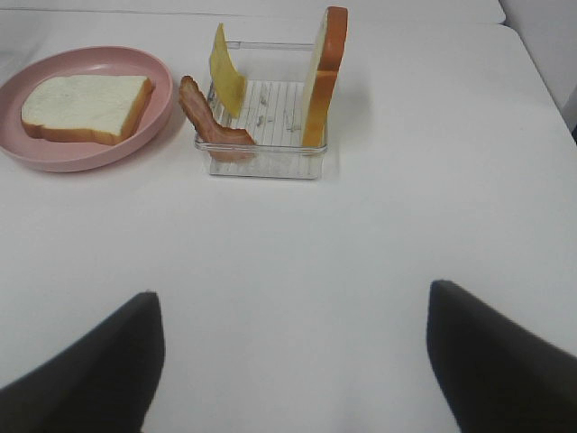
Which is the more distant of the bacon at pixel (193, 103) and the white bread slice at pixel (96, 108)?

the white bread slice

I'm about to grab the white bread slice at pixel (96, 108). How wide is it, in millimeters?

approx. 136 millimeters

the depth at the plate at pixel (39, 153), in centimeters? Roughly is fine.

approx. 49 centimeters

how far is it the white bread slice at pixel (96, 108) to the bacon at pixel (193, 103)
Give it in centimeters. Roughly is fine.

approx. 14 centimeters

